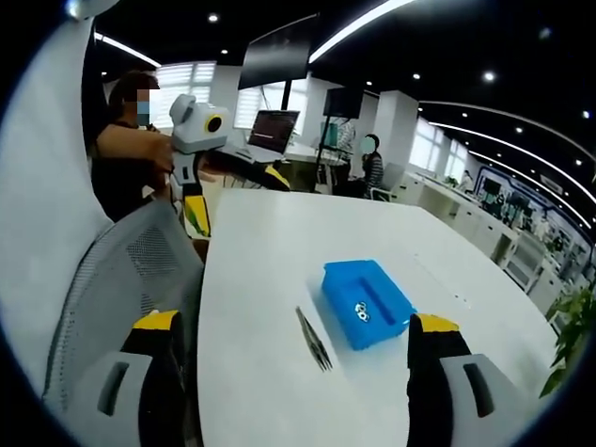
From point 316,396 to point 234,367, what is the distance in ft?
0.370

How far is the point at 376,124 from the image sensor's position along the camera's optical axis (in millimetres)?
3989

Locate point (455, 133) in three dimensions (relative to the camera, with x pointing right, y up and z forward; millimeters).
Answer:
(5174, 3002, 4493)

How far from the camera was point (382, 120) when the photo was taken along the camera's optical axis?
3793 millimetres

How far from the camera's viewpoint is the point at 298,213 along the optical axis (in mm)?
678

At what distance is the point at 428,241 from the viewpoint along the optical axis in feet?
2.203

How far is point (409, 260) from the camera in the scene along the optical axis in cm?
52.3

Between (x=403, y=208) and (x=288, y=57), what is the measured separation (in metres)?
0.984

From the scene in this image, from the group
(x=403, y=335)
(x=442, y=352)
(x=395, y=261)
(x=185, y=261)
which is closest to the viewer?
(x=442, y=352)

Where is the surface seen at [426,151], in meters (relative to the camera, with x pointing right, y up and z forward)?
(3.746, 2.134, 4.657)

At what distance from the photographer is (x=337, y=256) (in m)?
0.483

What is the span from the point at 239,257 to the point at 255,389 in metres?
0.279

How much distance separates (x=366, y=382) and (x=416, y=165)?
596.9cm

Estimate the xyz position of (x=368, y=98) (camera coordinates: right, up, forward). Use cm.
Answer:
(175.0, 314.8, 405.2)

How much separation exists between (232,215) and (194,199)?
0.377 metres

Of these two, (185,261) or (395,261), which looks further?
(395,261)

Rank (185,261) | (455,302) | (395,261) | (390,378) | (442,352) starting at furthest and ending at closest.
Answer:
(395,261), (455,302), (185,261), (390,378), (442,352)

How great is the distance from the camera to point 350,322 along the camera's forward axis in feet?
0.895

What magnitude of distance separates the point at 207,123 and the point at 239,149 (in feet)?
0.256

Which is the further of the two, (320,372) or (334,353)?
(334,353)

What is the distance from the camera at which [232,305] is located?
29.6 centimetres

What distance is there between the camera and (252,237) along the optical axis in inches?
19.39

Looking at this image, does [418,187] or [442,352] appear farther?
[418,187]
